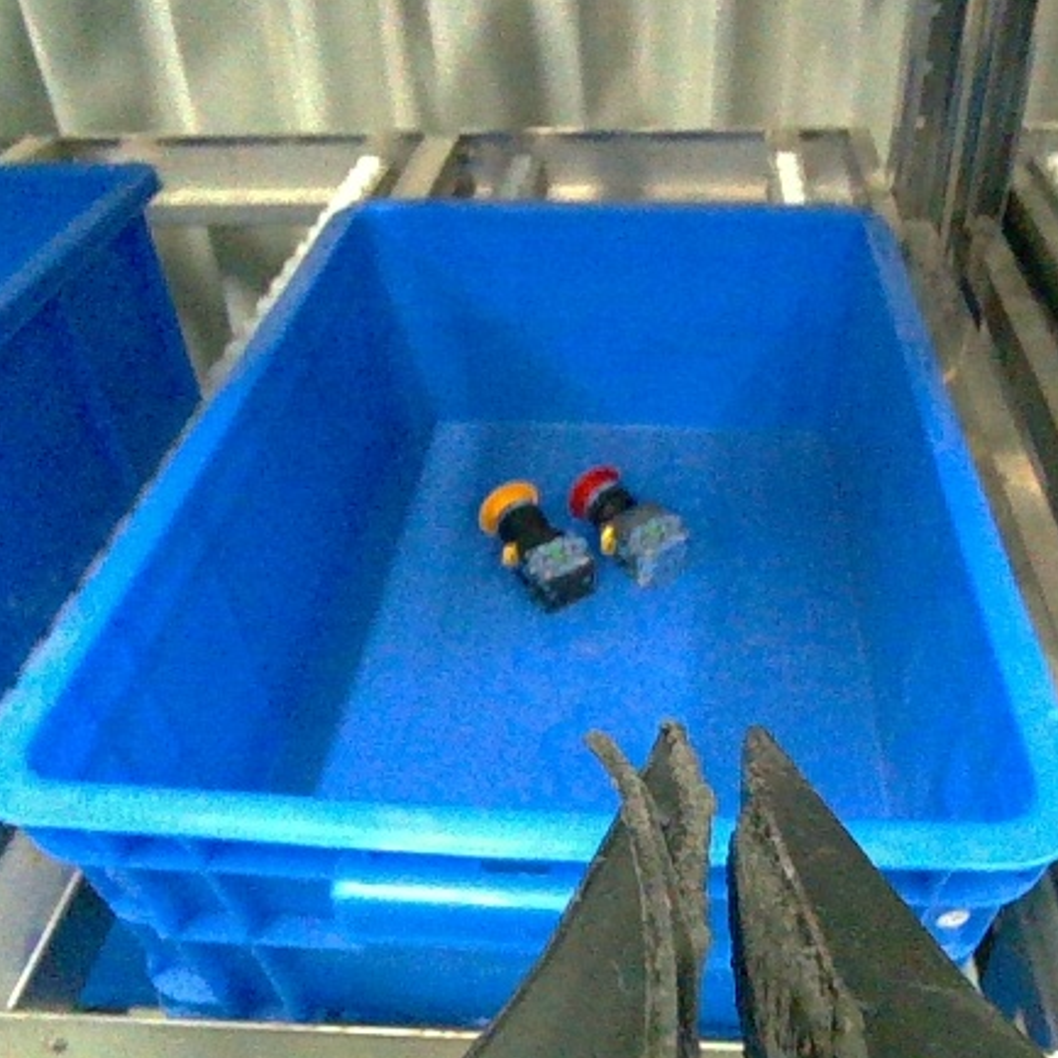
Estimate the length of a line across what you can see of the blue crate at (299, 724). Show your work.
Actual size ≈ 33.5 cm
Edge pixels: (29, 668), (995, 536)
Size in the image = √((995 − 29)² + (668 − 536)²) = 975 px
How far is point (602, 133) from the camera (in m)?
1.184
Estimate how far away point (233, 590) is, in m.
0.426
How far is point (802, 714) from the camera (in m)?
0.505
